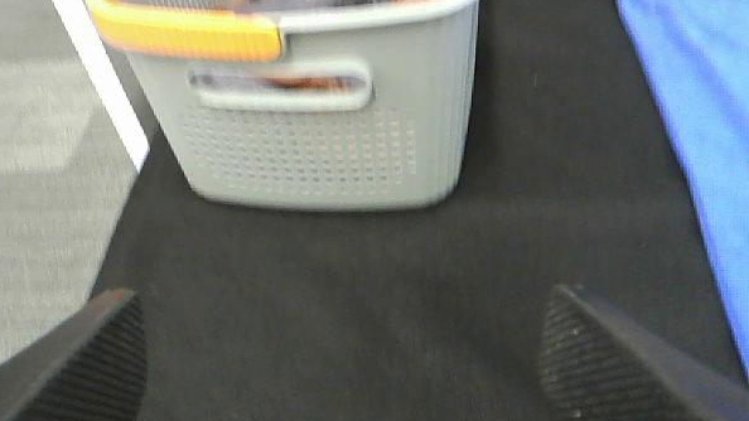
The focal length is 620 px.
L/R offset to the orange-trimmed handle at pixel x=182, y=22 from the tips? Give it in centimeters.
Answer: 9.0 centimeters to the left
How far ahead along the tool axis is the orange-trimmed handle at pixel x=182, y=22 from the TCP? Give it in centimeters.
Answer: 27.1 centimeters
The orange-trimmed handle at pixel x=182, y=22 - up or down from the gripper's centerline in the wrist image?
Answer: up
